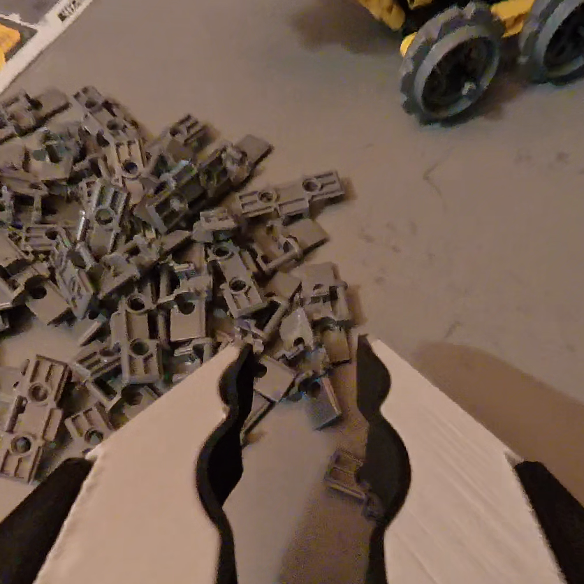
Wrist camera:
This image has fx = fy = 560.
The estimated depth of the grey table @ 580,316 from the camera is 181 mm.
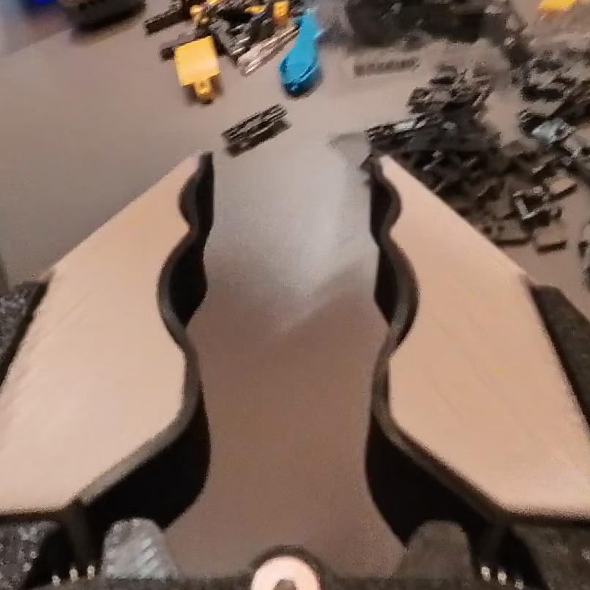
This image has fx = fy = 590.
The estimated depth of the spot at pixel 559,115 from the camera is 263 mm.
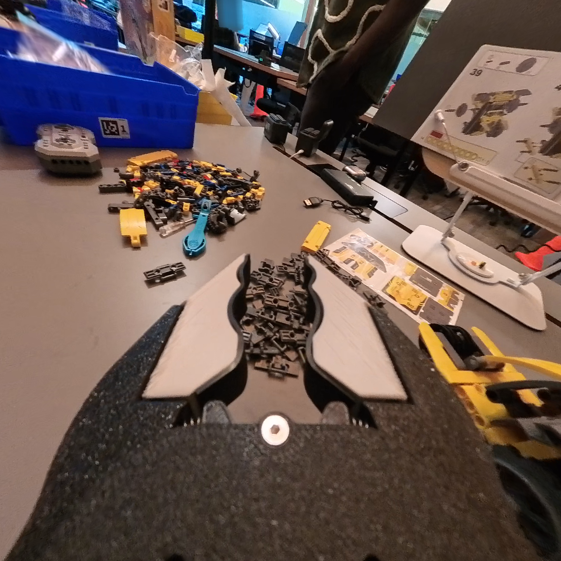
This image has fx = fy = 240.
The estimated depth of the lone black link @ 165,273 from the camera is 234 mm.
